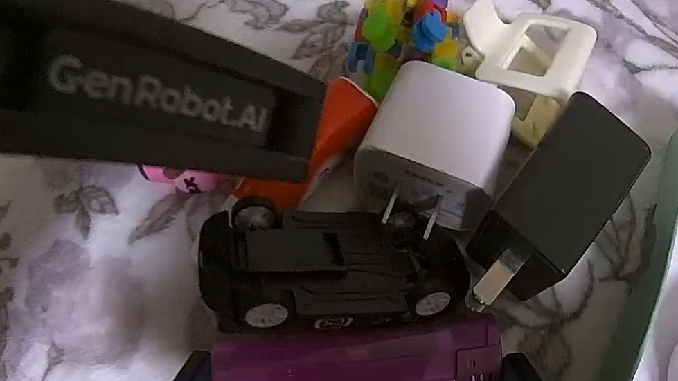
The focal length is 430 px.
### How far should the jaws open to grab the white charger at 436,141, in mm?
Somewhere near 38 millimetres.

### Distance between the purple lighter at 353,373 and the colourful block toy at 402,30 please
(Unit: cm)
Estimated: 10.9 centimetres.

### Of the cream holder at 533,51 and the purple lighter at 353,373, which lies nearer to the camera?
Should be the purple lighter.

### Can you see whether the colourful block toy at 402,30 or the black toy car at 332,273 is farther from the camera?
The colourful block toy, I'd say.

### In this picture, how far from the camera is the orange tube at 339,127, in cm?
The camera is 12.8 centimetres from the orange tube at 339,127.

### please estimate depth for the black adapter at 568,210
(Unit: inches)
About 3.8 inches.

